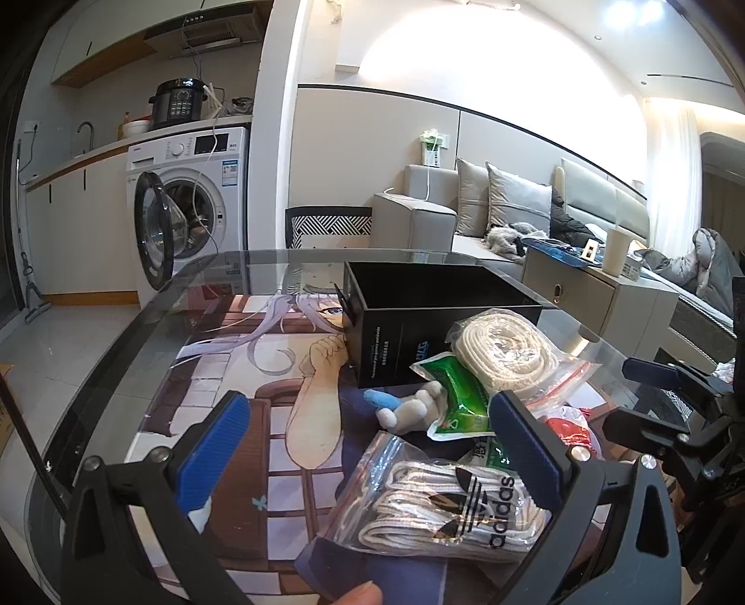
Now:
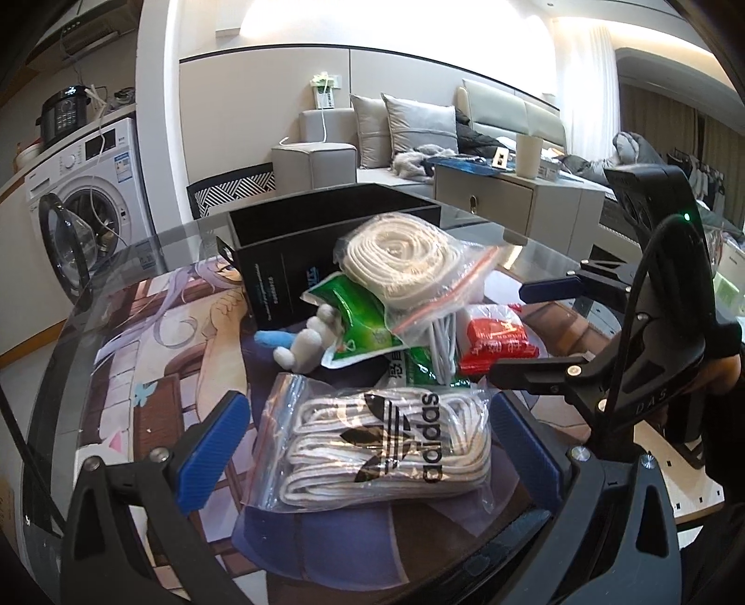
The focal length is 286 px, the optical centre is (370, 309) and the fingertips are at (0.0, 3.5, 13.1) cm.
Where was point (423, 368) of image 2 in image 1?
[500, 452]
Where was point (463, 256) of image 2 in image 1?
[561, 365]
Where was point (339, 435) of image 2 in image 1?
[427, 497]
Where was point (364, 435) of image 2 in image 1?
[448, 501]
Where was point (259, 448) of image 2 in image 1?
[348, 492]
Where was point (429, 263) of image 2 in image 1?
[532, 366]
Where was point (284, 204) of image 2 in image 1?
[405, 271]
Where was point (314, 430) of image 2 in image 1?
[406, 488]
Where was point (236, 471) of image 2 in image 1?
[315, 505]
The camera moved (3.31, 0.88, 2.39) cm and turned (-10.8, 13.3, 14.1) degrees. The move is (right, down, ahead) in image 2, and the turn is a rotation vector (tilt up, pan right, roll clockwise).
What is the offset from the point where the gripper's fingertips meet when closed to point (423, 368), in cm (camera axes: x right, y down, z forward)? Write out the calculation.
In image 1: (500, 452)
Lens distortion: too large to triangulate
Depth ≈ 16.5 cm
Right of the camera = (x − centre x) × depth ÷ focal length = (423 − 370) × 16.5 ÷ 286 = 3.1 cm
Down from the camera = (y − centre y) × depth ÷ focal length = (368 − 309) × 16.5 ÷ 286 = 3.4 cm
From the fingertips = (right, down, depth) − fingertips = (3.1, 3.4, 16.5) − (0.0, 3.5, 13.1) = (3.1, -0.1, 3.4) cm
Between the fingers? no
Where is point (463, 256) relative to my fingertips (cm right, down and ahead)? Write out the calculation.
In image 1: (561, 365)
Lens distortion: too large to triangulate
Depth ≈ 15.6 cm
Right of the camera ≈ 5.3 cm
Down from the camera ≈ -3.1 cm
From the fingertips = (right, down, depth) − fingertips = (5.3, -3.1, 15.6) − (0.0, 3.5, 13.1) = (5.3, -6.6, 2.5) cm
Between the fingers? no
